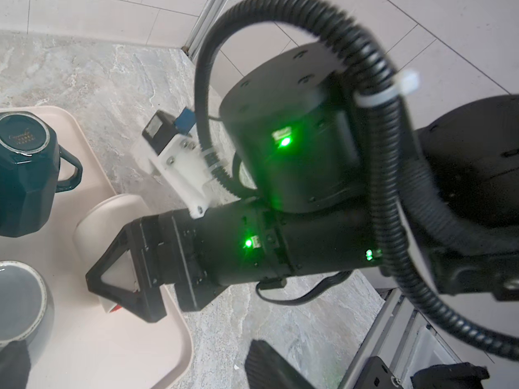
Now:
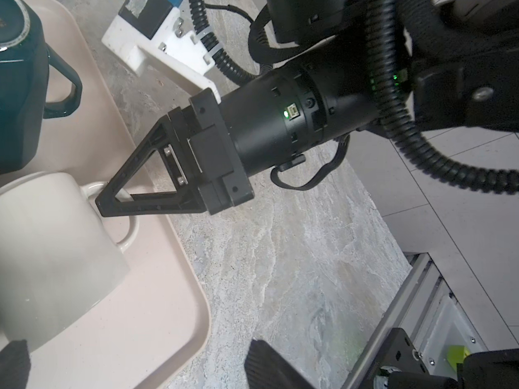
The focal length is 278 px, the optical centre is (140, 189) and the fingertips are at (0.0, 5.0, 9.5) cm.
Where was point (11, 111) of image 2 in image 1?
[35, 190]
